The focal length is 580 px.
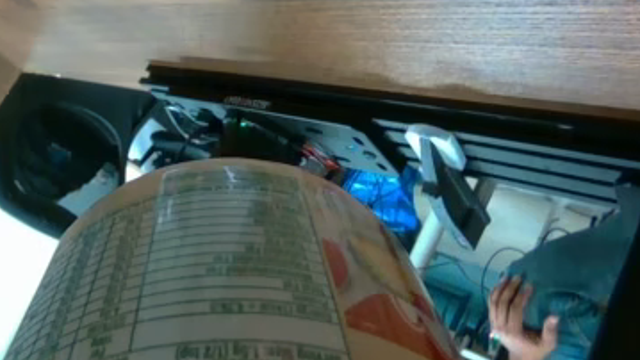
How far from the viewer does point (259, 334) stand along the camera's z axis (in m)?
0.065

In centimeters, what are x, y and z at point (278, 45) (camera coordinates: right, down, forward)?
(-2.6, -8.3, 35.7)

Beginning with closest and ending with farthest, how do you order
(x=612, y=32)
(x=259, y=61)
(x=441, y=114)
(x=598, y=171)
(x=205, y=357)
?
(x=205, y=357) → (x=612, y=32) → (x=598, y=171) → (x=441, y=114) → (x=259, y=61)

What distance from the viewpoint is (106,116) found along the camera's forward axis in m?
1.469

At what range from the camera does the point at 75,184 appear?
4.901 ft

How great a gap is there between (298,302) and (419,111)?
277 mm

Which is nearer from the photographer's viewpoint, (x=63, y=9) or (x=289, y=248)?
(x=289, y=248)

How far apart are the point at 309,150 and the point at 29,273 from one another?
243.9 centimetres

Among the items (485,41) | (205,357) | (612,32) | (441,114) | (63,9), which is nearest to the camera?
(205,357)

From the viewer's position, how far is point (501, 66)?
280 mm

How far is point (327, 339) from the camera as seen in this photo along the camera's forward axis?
6.7 centimetres

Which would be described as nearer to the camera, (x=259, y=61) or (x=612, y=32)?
(x=612, y=32)

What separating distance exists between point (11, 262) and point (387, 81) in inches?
97.92

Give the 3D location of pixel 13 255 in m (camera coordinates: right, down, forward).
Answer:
(-1.342, 0.333, 2.359)

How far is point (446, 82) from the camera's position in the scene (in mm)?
313

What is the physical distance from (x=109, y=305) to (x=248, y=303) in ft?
0.058

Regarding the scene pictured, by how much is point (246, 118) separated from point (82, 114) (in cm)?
117.6

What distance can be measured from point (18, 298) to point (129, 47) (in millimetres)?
2368

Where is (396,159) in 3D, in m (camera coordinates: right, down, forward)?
(0.046, -0.013, 0.370)

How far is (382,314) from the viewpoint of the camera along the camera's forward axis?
7.4cm

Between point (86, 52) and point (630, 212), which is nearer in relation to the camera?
point (630, 212)

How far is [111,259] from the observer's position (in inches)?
3.02

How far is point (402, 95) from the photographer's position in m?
0.346
